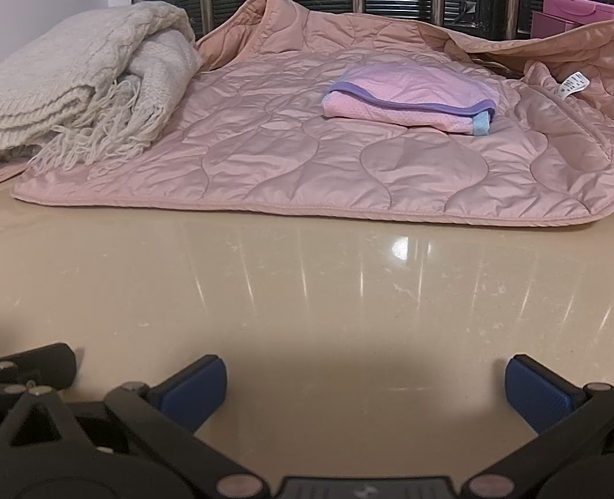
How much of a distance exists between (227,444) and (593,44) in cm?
51.4

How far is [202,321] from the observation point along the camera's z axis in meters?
0.189

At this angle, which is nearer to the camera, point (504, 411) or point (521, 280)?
point (504, 411)

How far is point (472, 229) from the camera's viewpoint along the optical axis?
0.227m

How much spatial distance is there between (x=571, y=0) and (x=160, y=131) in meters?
0.581

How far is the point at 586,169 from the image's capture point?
9.44 inches

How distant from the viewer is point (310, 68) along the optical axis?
1.746ft

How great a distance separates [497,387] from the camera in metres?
0.144

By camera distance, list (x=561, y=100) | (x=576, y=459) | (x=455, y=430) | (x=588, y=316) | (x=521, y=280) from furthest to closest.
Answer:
(x=561, y=100) > (x=521, y=280) > (x=588, y=316) > (x=455, y=430) > (x=576, y=459)

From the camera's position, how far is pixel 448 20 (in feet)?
2.233

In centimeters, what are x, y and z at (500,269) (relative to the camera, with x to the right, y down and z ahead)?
(9.6, 1.0, 19.8)

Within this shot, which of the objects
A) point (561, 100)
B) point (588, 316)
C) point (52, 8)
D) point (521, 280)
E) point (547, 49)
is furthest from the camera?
point (52, 8)

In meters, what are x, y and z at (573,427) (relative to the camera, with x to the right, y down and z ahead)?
(0.049, 0.033, 0.064)

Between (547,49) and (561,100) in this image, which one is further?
(547,49)

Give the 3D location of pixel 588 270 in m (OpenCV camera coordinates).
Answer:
(0.146, 0.010, 0.190)

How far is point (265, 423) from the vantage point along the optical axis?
0.144m

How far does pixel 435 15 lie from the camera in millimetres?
626

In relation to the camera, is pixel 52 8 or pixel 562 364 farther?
pixel 52 8

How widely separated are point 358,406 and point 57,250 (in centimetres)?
21.8

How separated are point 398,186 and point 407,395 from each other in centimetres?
14.5

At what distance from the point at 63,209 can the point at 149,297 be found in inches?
6.09

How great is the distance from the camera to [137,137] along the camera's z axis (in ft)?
1.095

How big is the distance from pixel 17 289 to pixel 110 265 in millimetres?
69
